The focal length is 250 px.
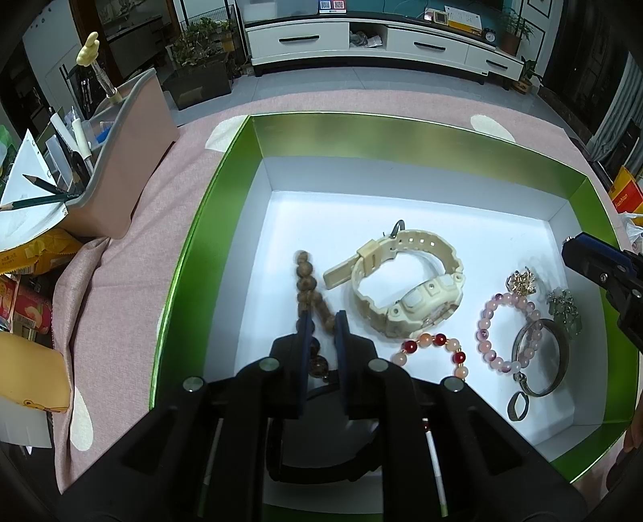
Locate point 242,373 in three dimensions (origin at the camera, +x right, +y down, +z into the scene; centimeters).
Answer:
(-2.6, 3.9, 7.2)

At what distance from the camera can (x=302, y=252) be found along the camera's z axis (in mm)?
161

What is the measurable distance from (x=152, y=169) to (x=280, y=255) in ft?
0.637

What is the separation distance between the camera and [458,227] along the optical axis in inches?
6.60

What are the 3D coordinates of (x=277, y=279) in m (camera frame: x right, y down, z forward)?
(-0.028, 0.016, 0.155)

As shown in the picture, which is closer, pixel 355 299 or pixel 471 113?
pixel 355 299

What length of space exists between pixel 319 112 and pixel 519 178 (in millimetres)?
152

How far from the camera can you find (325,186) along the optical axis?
0.177m

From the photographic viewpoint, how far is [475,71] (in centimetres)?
115.1

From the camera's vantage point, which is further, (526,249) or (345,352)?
(526,249)

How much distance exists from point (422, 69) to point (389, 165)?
175.2 cm

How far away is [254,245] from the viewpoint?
15.8 centimetres

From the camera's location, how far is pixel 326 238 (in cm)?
16.7

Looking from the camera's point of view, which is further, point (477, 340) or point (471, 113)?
point (471, 113)

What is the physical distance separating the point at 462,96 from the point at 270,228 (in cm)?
164.2

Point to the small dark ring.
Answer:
(517, 406)

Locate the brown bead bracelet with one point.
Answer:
[307,289]

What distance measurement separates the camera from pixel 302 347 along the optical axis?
0.091m

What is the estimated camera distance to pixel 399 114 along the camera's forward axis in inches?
9.46

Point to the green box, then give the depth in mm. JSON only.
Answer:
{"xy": [217, 224], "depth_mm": 108}

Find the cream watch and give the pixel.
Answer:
(406, 289)
